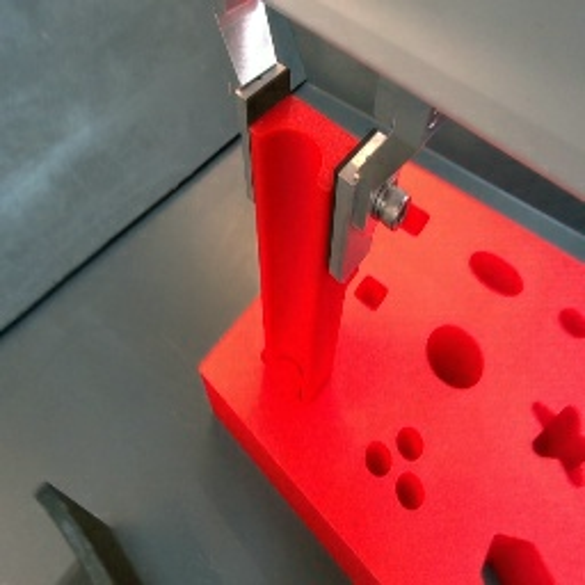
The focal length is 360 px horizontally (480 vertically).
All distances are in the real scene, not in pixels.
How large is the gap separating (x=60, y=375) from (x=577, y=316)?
1.211ft

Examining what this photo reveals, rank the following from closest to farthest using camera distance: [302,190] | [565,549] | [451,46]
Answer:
1. [451,46]
2. [302,190]
3. [565,549]

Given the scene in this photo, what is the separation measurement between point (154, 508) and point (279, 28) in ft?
1.416

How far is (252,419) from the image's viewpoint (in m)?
0.203

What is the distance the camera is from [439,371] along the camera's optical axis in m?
0.252

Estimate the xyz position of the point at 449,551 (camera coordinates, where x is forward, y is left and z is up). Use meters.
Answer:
(0.169, -0.078, -0.093)

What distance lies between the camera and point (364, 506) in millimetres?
180

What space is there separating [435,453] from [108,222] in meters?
0.308

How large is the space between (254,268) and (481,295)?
17.9cm

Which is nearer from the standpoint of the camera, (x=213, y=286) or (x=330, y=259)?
(x=330, y=259)

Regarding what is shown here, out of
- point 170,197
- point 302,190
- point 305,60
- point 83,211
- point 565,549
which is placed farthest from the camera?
point 305,60

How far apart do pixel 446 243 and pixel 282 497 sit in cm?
17.9

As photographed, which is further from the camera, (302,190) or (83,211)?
(83,211)

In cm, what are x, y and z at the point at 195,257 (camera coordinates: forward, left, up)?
(32.6, 8.3, 2.4)

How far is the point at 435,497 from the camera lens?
181mm

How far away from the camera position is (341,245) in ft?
0.395

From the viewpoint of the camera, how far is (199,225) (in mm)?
346

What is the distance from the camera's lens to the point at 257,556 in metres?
0.213

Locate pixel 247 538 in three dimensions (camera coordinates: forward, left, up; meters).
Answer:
(0.218, 0.023, -0.113)

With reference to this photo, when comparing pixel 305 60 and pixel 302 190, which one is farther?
pixel 305 60

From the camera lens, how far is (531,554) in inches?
6.78

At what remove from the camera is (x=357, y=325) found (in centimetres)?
23.1

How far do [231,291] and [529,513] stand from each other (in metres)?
0.228
